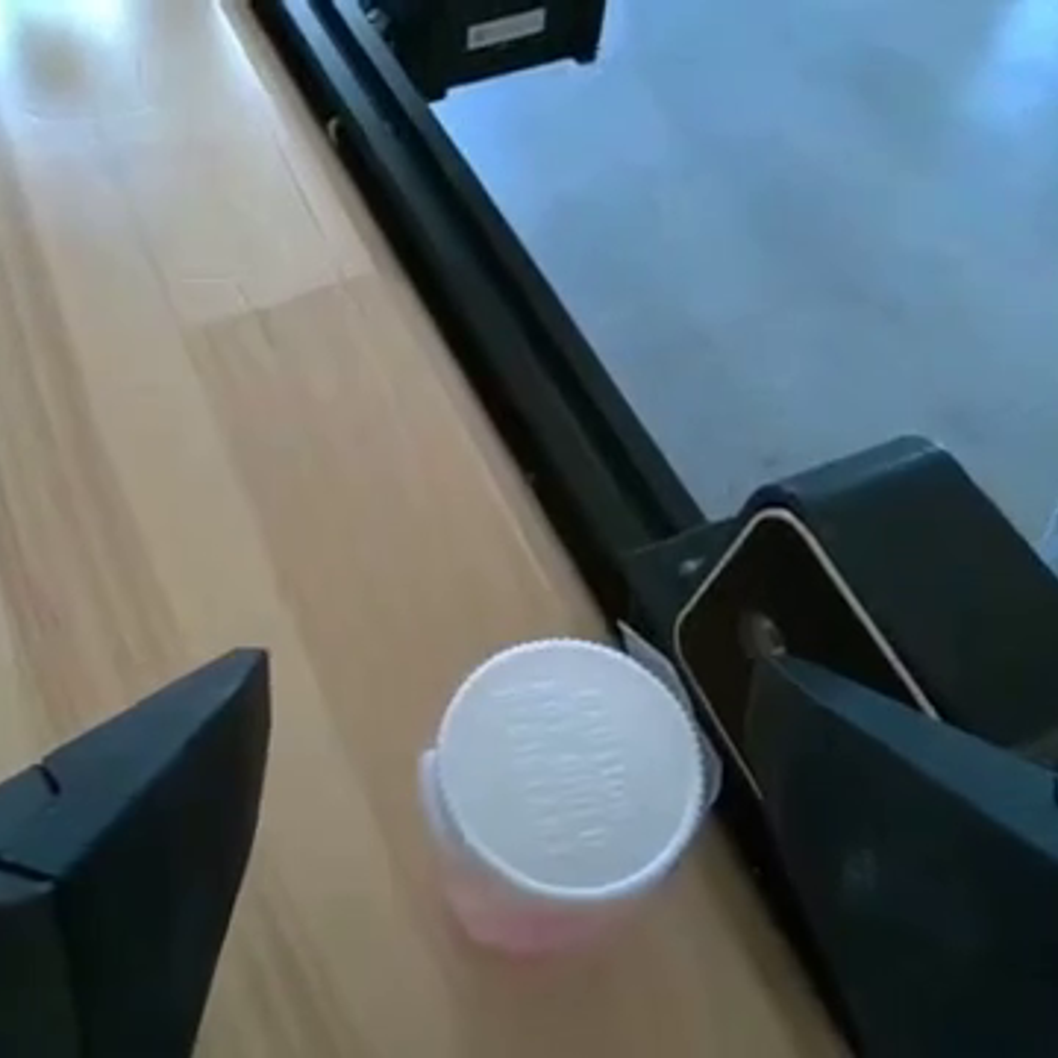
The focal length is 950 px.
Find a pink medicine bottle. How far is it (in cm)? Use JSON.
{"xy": [565, 792], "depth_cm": 9.1}
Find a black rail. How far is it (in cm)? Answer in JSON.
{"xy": [477, 295], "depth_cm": 21.0}
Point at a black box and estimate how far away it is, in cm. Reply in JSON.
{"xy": [889, 592], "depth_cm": 11.2}
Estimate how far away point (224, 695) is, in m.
0.090
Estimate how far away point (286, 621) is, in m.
0.170
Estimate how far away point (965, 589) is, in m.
0.112
